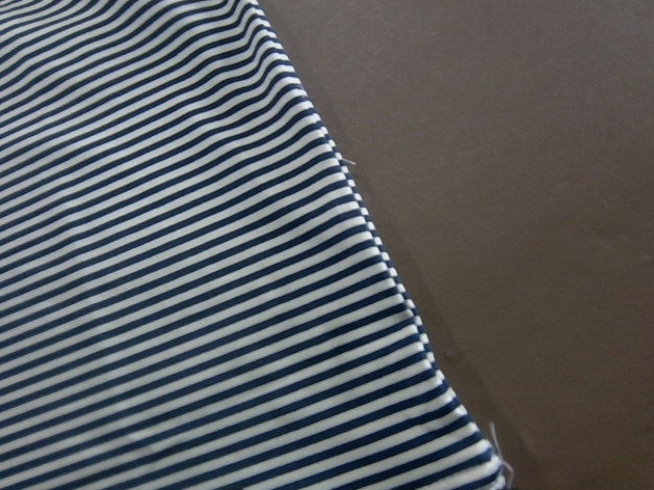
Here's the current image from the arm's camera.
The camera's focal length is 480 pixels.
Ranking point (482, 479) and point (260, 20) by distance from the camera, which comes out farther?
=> Point (260, 20).
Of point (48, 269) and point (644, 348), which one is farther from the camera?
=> Point (48, 269).
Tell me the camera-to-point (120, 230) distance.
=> Approx. 20.7 centimeters.
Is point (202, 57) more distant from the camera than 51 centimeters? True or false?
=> False.
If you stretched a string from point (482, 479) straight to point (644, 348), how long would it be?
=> Approx. 6.9 centimeters.
